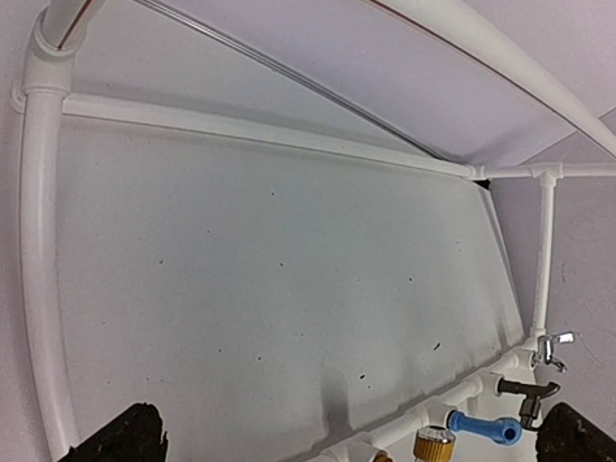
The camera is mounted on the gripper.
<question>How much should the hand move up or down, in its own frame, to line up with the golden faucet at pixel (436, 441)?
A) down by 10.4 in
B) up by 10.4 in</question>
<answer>A)</answer>
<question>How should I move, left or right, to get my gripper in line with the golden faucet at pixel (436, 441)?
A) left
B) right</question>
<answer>B)</answer>
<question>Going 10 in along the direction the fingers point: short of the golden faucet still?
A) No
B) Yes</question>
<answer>A)</answer>
